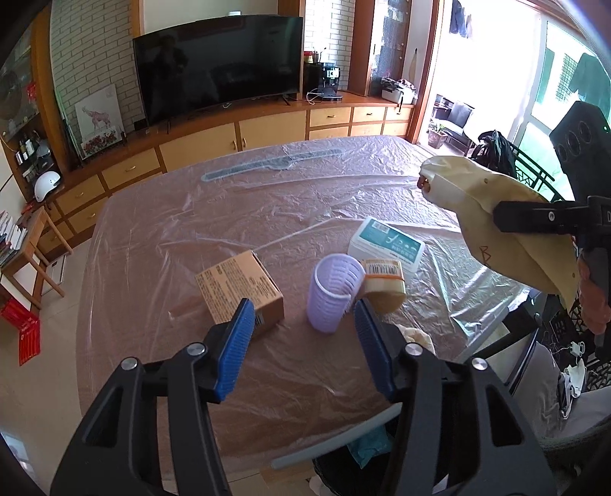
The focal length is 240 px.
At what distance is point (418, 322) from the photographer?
206 mm

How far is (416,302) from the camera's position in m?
0.220

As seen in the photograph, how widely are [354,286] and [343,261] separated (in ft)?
0.066

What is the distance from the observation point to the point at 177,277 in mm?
228

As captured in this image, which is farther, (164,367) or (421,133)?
(421,133)

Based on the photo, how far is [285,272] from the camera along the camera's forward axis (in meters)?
0.240

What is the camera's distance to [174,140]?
4.095ft

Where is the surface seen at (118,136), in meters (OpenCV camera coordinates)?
(-1.322, -0.814, 1.149)

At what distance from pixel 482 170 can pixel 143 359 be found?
30.8 cm

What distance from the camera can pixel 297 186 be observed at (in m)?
0.338

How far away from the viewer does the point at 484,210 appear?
10.7 centimetres

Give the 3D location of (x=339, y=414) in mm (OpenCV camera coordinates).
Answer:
(29, 131, 152)

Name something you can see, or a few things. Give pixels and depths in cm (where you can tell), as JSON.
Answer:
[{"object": "barcode label", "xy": [382, 268], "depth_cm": 19.4}, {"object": "dark television", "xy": [218, 65], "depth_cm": 115.3}, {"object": "black bin", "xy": [364, 472]}, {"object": "clear crinkled plastic sheet", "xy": [229, 214]}, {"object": "brown cardboard box", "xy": [241, 292]}, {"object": "teal label", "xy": [386, 244], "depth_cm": 23.7}]

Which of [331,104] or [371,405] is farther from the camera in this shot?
[331,104]

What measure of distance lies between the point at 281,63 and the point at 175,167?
1.095 metres

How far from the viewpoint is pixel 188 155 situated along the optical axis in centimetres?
138.4

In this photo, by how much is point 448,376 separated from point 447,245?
0.263 m

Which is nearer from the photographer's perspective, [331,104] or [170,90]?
[170,90]
